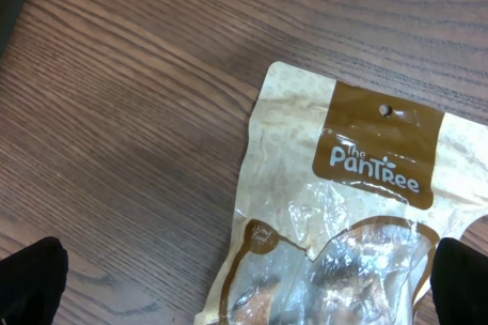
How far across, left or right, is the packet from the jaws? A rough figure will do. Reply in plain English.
My estimate is 75 millimetres right.
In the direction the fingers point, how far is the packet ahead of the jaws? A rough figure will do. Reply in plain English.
I'd say 97 millimetres.
